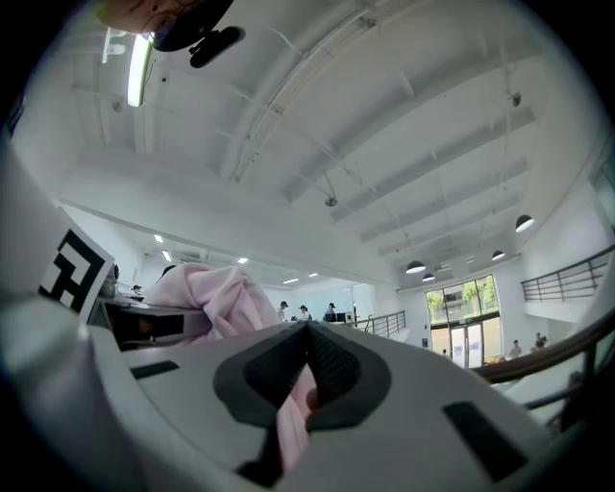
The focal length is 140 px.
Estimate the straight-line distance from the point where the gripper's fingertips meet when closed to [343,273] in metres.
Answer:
3.756

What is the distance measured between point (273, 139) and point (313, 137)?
598 mm

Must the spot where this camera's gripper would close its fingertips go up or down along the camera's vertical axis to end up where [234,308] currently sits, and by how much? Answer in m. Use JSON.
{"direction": "down", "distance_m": 0.022}

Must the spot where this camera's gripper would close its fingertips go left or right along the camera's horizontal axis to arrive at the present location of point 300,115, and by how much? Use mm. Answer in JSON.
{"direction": "left", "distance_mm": 101}

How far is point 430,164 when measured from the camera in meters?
2.103

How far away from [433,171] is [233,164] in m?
3.703

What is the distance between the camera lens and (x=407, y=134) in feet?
5.595

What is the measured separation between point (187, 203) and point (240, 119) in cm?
137.0

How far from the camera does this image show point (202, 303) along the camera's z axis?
0.149 metres

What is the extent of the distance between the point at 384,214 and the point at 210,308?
4.341 metres

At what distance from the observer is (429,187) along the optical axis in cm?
266.4

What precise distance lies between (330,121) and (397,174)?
177.8cm

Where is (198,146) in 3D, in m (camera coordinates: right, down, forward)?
(-1.710, -1.585, 1.649)

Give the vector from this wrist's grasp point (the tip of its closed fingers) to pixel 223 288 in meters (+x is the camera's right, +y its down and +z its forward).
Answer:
(-0.099, -0.002, 0.056)

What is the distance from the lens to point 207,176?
6.384ft

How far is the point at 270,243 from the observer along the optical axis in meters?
2.505

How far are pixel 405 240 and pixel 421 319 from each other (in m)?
3.911

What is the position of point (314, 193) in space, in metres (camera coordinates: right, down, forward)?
(0.136, -1.166, 2.970)

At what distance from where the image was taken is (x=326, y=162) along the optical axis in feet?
7.402

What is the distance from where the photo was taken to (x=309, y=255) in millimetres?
3075

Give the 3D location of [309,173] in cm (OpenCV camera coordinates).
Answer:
(2.9, -136.8, 246.8)

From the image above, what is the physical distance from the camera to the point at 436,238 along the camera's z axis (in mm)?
4026

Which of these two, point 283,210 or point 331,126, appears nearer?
point 331,126

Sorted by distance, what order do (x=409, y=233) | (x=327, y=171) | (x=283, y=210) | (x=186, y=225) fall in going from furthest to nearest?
1. (x=409, y=233)
2. (x=283, y=210)
3. (x=327, y=171)
4. (x=186, y=225)

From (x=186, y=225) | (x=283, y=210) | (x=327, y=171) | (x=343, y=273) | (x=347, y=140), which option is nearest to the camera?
(x=186, y=225)

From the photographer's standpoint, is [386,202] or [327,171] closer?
[327,171]
